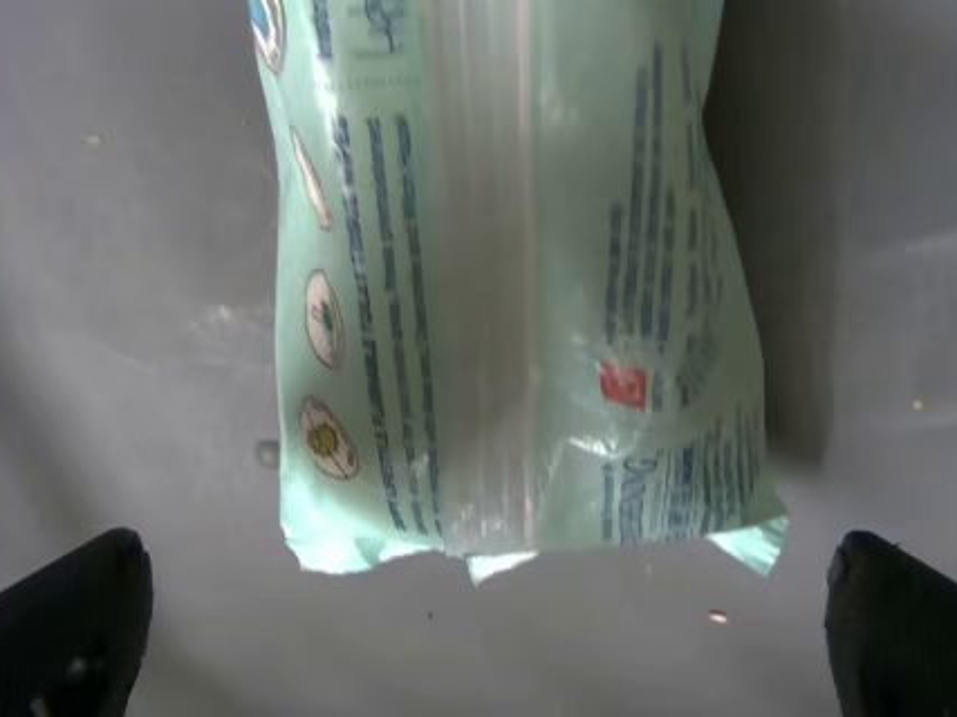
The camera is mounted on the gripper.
1. Tell me how to nudge the arm so it's aiming right at the pale mint packet near 523,366. Answer in centimeters. Answer in a sentence.
For a straight-on approach to the pale mint packet near 523,366, shift the end effector 0.7 cm to the right and 2.6 cm up.
2. How far ahead of your fingertips is the pale mint packet near 523,366, counting only the way the gripper faces, in centimeters? Answer in a sentence.
The pale mint packet near 523,366 lies ahead of the gripper tips, along the gripper axis, by 1.0 cm.
